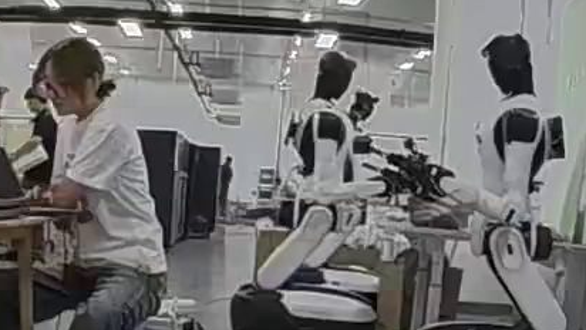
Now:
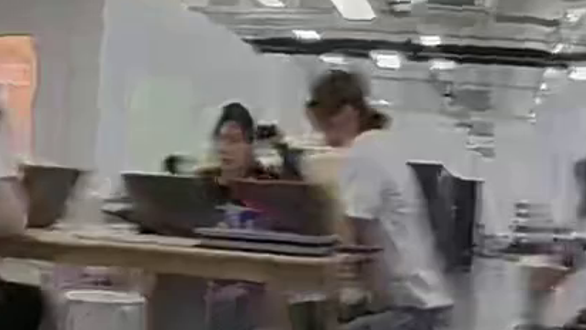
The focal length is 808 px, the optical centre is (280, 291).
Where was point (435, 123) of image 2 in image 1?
[175, 91]
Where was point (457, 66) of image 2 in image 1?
[201, 34]
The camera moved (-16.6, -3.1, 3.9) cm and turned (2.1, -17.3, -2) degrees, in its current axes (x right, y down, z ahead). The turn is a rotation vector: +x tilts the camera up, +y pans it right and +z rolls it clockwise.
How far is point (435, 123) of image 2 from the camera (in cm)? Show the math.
Same point in image 1: (175, 91)
Lens distortion: small
Corrected for the turn = (175, 91) rotated by (-2.1, 17.3, 2) degrees = (427, 122)
Shift in x = 427 - 435 = -8 px, too small to triangulate
Depth by eye ~ 790.0 cm
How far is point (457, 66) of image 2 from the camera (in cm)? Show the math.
Same point in image 1: (201, 34)
Lens distortion: too large to triangulate
Depth by eye ~ 782.2 cm
